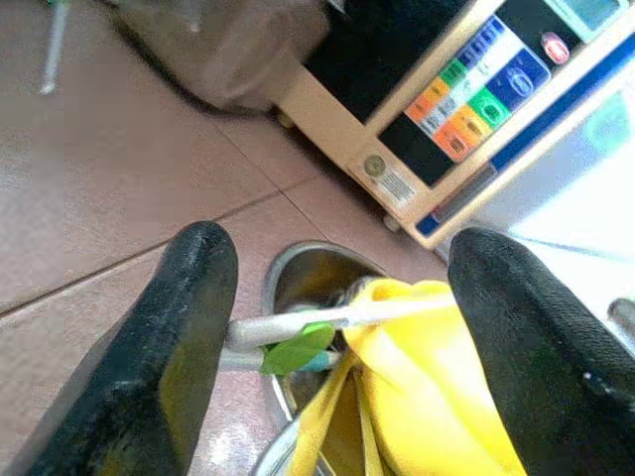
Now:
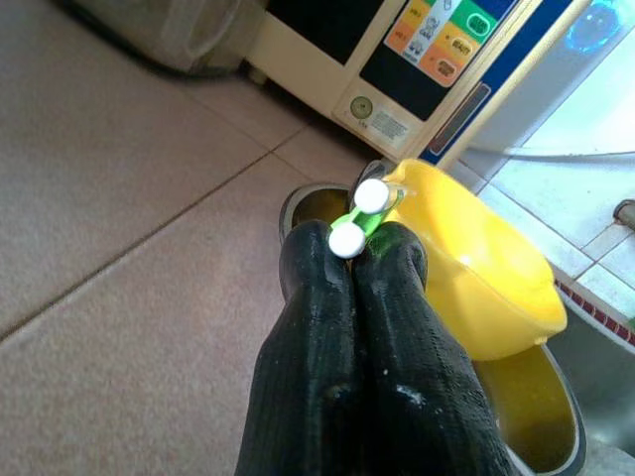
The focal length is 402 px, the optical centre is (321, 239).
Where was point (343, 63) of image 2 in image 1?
[364, 124]
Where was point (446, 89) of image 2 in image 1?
[456, 164]
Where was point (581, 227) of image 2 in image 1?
hidden
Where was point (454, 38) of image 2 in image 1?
[469, 120]
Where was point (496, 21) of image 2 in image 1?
[509, 112]
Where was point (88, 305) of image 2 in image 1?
[80, 301]
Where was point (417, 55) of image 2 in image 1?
[433, 128]
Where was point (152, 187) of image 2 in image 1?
[163, 207]
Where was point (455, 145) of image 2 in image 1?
[458, 215]
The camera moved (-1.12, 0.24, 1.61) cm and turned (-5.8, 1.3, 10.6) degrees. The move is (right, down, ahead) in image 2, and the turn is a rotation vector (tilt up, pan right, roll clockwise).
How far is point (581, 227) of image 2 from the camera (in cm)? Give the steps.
In image 1: hidden, so can't triangulate
Depth by eye ≈ 54.0 cm
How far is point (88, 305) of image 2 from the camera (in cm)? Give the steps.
In image 1: (80, 301)
Lens distortion: small
Corrected for the turn = (80, 301) rotated by (5.8, -1.3, -10.6) degrees = (83, 304)
Disparity in x = 83 - 88 = -5 px, too small to triangulate
Depth by eye ≈ 12.4 cm
